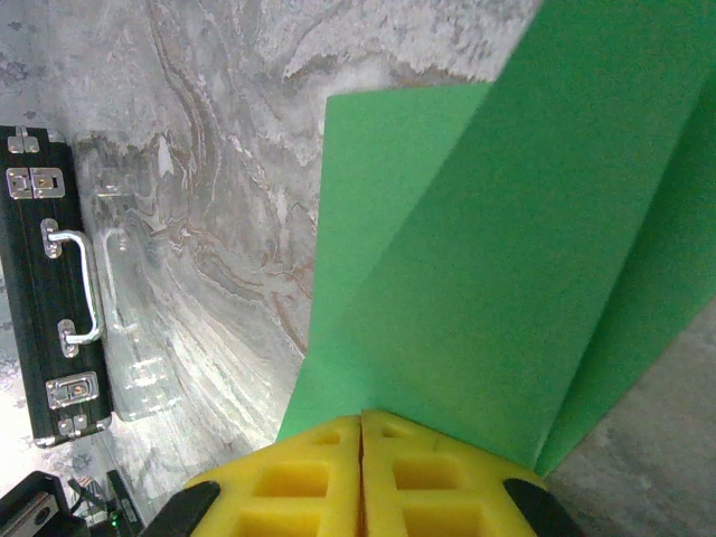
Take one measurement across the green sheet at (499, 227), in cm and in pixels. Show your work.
Real size ≈ 6.4 cm
Edges: (469, 441), (528, 31)
Size in pixels = √((528 − 469)² + (441 − 31)²) = 414 px
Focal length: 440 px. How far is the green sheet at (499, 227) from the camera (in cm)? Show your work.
Distance = focal length × real size ÷ size in pixels = 440 × 6.4 ÷ 414 = 6.8 cm
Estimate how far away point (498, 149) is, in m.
0.061
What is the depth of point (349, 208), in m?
0.091
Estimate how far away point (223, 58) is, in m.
0.135
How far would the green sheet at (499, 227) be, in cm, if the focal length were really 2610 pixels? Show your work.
Distance = focal length × real size ÷ size in pixels = 2610 × 6.4 ÷ 414 = 40.3 cm
